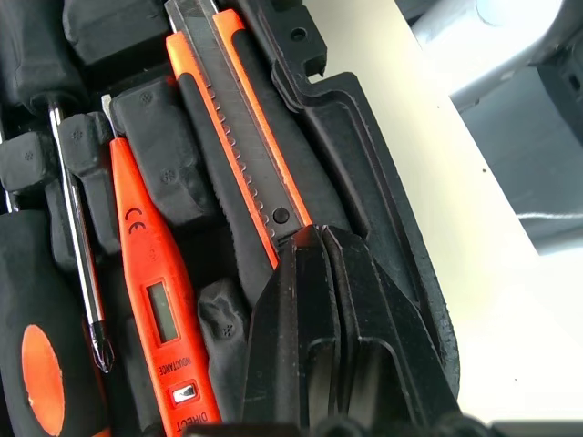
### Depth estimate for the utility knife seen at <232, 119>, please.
11.5 cm.

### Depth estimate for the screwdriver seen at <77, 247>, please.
11.0 cm.

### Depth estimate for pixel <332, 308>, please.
6.5 cm.

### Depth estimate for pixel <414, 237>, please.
9.4 cm.

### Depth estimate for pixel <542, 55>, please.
27.2 cm.

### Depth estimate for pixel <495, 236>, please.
11.8 cm.

